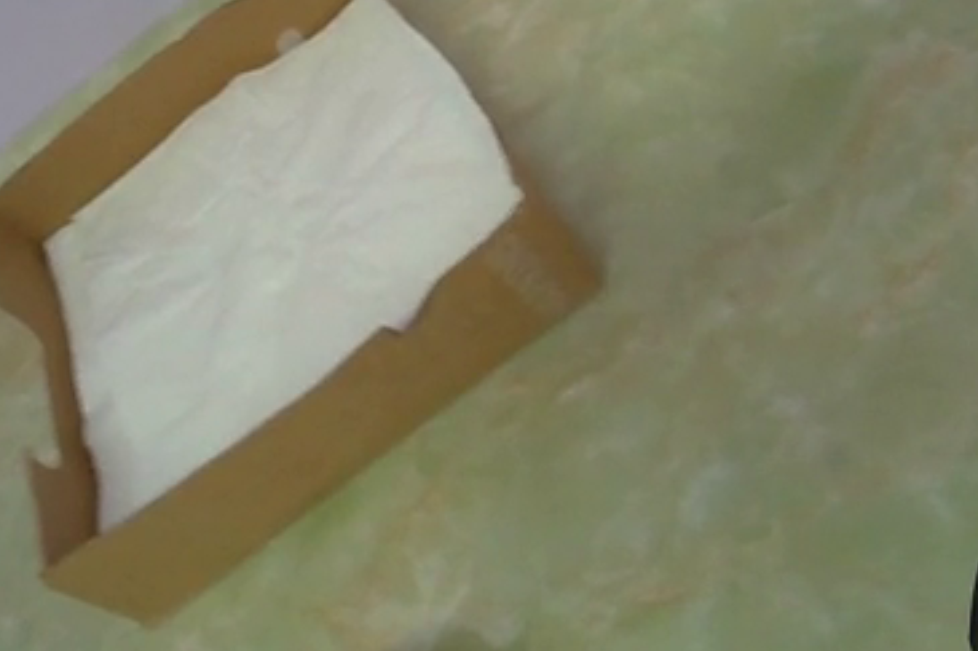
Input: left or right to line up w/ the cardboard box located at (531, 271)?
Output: Right, as far as I can tell.
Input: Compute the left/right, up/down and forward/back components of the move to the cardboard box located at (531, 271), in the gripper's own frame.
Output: Move the gripper 2.7 cm to the right, 9.3 cm down and 22.1 cm forward.
